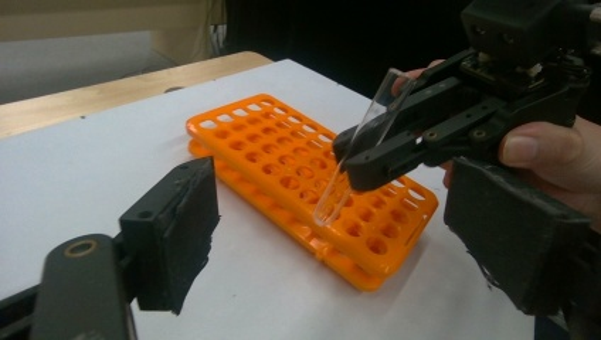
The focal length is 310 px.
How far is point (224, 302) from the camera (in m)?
0.23
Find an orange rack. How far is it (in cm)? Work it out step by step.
Pixel: (268, 145)
Edge pixels: (197, 116), (409, 249)
Size in the image = √((409 − 197)² + (249 − 116)²) = 250 px
Actual size ≈ 24.0 cm
Depth = focal length × actual size ÷ size in the image = 310 × 24.0 ÷ 250 = 29.8 cm
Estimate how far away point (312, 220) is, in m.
0.25
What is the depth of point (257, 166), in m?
0.28
